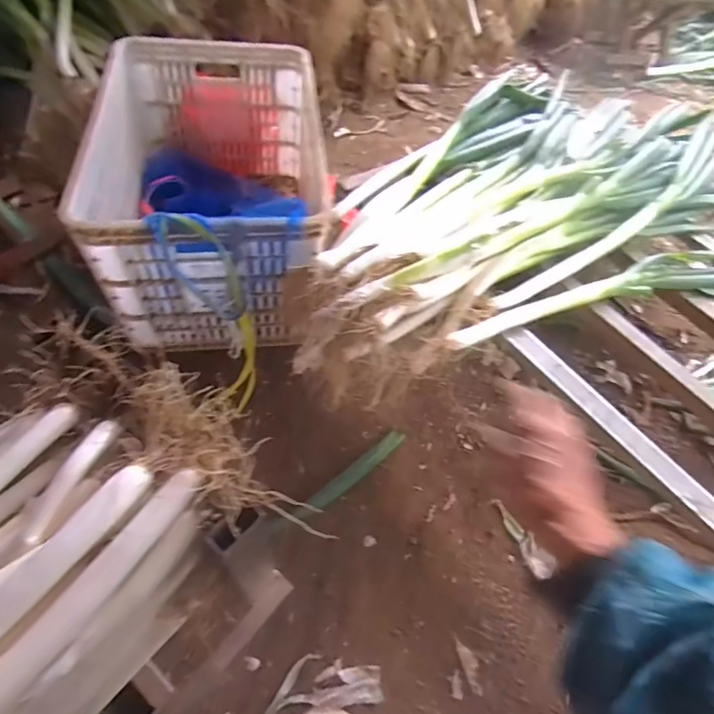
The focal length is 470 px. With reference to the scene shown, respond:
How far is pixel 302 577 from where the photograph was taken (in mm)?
666

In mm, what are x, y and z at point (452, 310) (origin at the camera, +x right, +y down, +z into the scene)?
(135, -66, 662)

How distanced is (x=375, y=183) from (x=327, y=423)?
0.41 m

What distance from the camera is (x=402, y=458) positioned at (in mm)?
780

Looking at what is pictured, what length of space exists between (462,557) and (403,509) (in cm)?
11.0

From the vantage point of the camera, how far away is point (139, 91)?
91.9 centimetres

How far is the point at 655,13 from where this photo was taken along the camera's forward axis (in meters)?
1.68

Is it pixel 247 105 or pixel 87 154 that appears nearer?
pixel 87 154

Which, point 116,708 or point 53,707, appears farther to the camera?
point 116,708

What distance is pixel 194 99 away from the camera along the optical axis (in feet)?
3.24

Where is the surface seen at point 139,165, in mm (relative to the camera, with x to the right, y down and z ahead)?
(-432, -381, 929)

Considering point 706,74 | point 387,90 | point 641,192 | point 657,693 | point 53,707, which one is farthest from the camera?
point 706,74

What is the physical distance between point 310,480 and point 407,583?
0.699 feet

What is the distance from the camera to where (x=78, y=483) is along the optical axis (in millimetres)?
373

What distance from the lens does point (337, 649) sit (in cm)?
62.6

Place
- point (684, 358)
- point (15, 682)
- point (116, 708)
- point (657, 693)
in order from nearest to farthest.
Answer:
point (657, 693), point (15, 682), point (116, 708), point (684, 358)

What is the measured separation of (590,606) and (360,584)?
455mm

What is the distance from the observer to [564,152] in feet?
2.65

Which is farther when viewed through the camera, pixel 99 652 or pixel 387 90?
pixel 387 90

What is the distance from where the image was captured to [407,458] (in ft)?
2.56

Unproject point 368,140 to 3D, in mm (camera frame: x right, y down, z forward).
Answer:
(31, -607, 1309)

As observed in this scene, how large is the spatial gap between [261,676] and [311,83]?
97.8 cm

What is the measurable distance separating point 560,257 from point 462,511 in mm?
431
